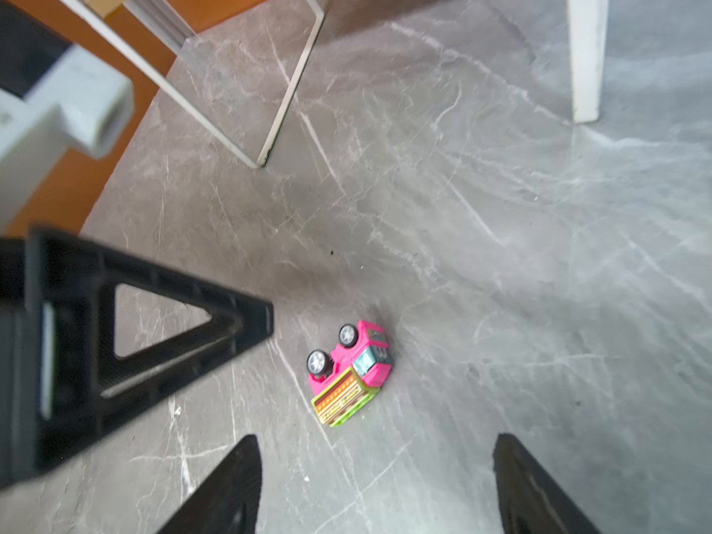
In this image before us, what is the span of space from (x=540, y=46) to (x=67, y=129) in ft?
0.88

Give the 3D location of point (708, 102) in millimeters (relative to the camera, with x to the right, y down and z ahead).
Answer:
(176, -77, 159)

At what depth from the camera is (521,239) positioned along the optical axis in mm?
186

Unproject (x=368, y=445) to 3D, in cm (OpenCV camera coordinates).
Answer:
(0.7, 9.1, 19.2)

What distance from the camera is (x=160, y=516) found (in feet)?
0.83

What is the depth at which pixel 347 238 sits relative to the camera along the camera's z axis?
0.835 ft

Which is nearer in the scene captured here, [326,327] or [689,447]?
[689,447]

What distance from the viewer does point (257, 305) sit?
0.15 meters

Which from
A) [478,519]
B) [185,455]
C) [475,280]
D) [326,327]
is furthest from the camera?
[185,455]

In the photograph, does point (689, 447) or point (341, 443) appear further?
point (341, 443)

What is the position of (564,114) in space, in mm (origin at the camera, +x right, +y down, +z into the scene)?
(126, -87, 198)

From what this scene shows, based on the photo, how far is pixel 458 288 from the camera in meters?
0.20

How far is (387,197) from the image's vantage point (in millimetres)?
248

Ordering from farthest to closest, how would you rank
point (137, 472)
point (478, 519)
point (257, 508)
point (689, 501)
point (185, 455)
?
point (137, 472)
point (185, 455)
point (478, 519)
point (689, 501)
point (257, 508)

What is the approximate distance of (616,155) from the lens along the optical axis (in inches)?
6.84

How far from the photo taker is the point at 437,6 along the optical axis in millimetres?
299

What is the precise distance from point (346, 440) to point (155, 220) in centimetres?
36.1

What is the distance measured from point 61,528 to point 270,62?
18.78 inches

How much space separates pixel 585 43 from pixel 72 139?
221 mm

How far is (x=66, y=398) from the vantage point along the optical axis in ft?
0.35

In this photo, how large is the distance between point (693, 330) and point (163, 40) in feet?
2.82

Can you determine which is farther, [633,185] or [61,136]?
[633,185]

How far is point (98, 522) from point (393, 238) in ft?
1.01
